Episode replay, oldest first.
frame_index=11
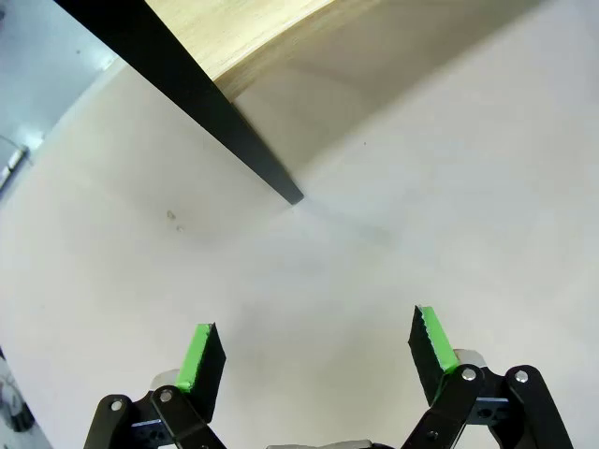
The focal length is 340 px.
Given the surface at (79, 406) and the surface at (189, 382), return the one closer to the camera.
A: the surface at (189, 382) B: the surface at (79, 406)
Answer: A
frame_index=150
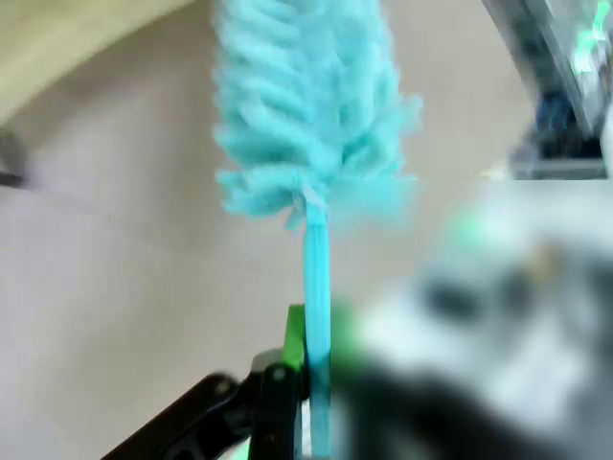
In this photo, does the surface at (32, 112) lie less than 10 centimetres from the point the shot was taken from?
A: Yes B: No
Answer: B
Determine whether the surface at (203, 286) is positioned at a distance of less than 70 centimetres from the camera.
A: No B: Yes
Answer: B
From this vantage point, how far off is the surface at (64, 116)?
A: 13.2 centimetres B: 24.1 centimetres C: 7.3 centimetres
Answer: B
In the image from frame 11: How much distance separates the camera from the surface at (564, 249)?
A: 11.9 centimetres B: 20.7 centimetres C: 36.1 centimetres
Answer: B
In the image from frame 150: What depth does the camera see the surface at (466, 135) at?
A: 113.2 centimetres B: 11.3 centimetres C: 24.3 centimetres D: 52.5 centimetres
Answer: D
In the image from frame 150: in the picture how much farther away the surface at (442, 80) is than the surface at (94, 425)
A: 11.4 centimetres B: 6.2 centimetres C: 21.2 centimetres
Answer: C
